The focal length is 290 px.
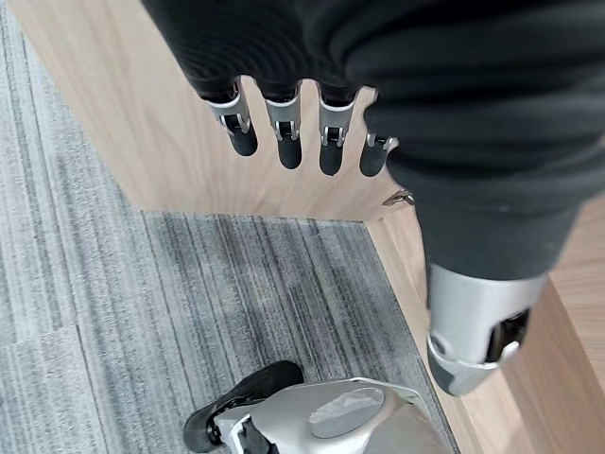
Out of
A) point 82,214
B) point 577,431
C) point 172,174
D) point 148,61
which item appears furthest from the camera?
point 577,431

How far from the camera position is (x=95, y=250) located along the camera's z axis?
46.8 cm

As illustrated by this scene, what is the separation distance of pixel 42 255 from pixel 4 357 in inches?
5.70

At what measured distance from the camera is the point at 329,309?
55.2 cm

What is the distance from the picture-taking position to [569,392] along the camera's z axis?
575mm

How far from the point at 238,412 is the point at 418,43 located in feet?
1.433

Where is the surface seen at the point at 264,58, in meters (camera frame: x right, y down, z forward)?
(-0.011, -0.045, 0.073)

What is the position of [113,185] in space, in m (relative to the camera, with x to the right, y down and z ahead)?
(-0.329, -0.096, 0.500)

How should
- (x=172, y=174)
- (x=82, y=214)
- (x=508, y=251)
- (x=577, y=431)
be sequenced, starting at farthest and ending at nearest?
(x=577, y=431) → (x=82, y=214) → (x=172, y=174) → (x=508, y=251)

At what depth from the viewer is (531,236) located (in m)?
0.060

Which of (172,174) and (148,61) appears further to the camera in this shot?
(172,174)

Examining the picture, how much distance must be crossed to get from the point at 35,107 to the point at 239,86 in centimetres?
59.4

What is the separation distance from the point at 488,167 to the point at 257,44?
0.058 metres

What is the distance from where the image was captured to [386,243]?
58.9 centimetres

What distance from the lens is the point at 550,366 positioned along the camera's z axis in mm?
580

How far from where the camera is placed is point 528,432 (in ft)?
1.720

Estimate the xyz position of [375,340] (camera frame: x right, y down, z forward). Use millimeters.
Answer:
(128, 187, 564)

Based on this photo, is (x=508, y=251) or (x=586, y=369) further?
(x=586, y=369)

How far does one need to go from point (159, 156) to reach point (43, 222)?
0.946ft

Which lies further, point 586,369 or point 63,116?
point 586,369

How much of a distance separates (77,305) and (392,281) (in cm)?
53.9

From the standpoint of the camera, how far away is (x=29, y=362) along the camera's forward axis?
404mm

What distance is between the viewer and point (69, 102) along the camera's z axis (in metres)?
0.244
